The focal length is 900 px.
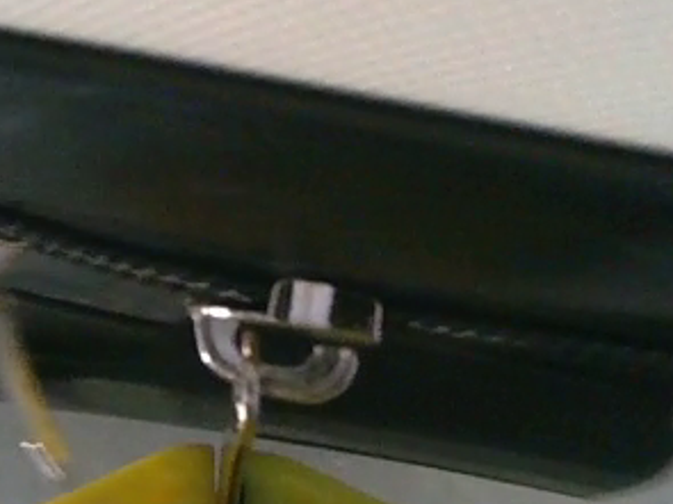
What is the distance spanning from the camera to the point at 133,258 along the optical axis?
0.086 metres

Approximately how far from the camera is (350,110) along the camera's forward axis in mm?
66

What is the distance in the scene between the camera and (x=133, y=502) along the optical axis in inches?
3.11

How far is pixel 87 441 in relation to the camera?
0.162 m

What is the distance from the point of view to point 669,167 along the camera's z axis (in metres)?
0.070

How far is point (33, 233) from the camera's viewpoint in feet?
0.268

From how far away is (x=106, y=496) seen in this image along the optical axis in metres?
0.079

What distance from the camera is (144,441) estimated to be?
16.3 cm
